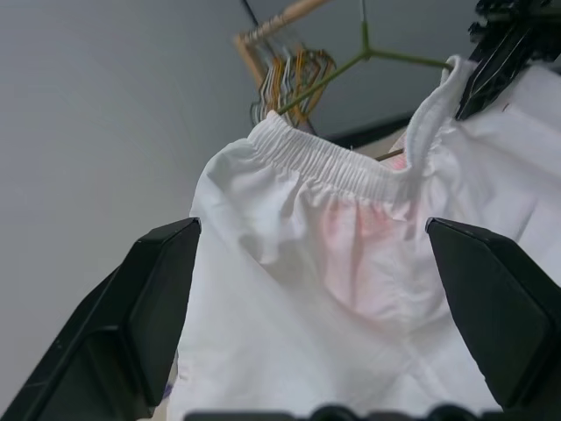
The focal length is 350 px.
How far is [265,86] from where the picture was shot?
721 mm

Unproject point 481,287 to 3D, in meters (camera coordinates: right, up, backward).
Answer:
(0.047, -0.018, -0.079)

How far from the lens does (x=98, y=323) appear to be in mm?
60

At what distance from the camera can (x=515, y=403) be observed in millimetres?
68

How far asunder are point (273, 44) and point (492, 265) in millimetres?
740

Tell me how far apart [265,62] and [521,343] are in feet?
2.502

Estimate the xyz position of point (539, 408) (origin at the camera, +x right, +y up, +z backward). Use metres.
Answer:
(0.049, -0.037, -0.064)

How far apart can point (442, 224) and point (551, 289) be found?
0.036m

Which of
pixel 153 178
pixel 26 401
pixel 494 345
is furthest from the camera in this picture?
pixel 153 178

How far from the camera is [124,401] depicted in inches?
2.59

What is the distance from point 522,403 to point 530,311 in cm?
1.9

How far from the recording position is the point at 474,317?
0.269 feet

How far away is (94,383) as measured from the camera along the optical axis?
59 millimetres

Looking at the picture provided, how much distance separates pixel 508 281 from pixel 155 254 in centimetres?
7.4

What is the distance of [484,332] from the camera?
0.078 meters

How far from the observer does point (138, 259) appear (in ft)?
0.238

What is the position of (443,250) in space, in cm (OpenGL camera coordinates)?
(4.7, -1.1, -10.0)

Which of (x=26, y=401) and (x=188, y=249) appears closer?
(x=26, y=401)

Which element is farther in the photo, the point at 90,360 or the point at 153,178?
the point at 153,178

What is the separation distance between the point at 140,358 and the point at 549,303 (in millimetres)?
76

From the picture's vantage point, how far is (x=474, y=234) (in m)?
0.084

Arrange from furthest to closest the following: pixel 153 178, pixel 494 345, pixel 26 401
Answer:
pixel 153 178 → pixel 494 345 → pixel 26 401

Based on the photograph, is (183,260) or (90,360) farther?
(183,260)
